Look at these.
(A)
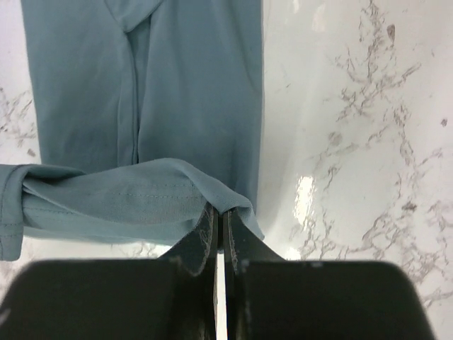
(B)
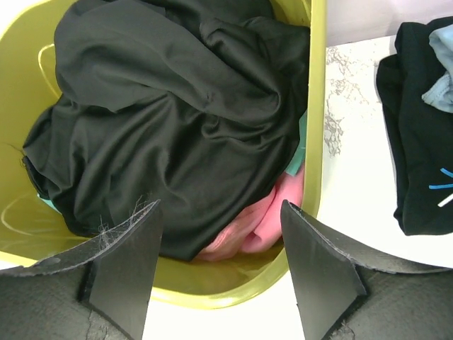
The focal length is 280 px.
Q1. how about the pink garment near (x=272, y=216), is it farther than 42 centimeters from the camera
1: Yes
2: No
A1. 2

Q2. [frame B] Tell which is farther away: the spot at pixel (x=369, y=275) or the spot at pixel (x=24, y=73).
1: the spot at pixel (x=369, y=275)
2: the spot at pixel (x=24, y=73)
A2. 2

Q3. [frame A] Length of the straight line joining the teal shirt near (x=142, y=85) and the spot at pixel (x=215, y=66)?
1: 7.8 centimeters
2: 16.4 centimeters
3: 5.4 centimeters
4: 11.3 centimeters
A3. 1

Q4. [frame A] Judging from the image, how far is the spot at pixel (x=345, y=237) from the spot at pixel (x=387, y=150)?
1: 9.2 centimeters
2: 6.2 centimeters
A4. 1

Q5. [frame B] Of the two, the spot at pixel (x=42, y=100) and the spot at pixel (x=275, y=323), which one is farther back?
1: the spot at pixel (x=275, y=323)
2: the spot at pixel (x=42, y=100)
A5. 2

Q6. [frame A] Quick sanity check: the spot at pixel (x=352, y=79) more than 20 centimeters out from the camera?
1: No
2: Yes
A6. 2

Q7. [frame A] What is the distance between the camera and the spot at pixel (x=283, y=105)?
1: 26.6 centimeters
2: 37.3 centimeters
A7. 1

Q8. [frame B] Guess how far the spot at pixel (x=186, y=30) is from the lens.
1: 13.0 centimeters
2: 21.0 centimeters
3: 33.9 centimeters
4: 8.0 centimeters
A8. 2

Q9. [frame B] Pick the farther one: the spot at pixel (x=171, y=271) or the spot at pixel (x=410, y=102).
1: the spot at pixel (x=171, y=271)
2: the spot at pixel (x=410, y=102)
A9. 2

